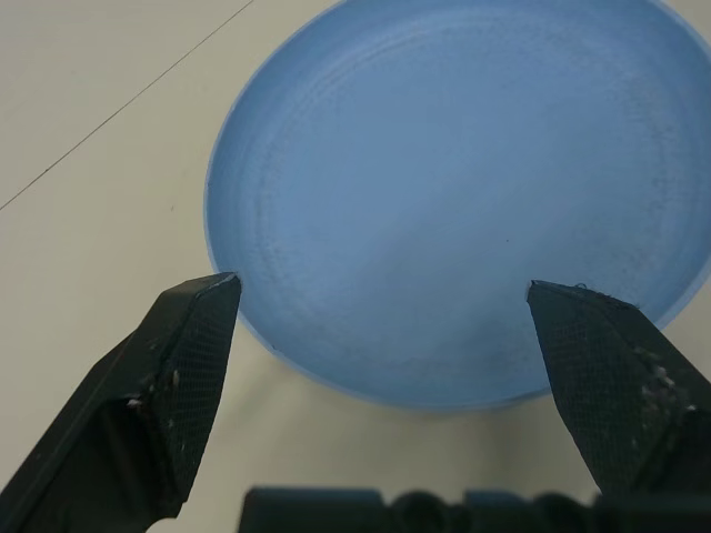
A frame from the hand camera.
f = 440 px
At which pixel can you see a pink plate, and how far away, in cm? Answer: No pink plate in view
Is a blue plate in the frame? Answer: Yes
